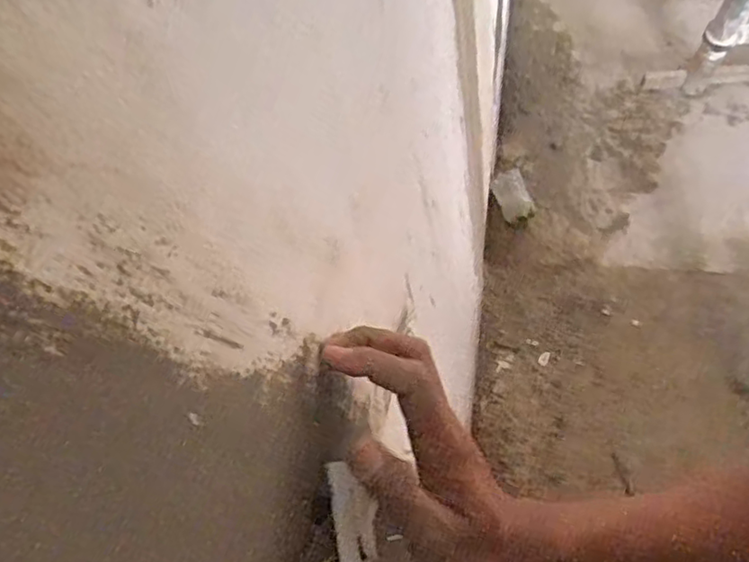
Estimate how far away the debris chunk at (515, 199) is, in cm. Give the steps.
Edges: (499, 170), (521, 223)
Physical span ≈ 15.0 cm
Span in the image = √((521 - 499)² + (223 - 170)²) = 57 px
Focal length ≈ 630 px
Distance from the camera = focal length × physical span / span in the image = 630 × 15.0 / 57 = 165.8 cm
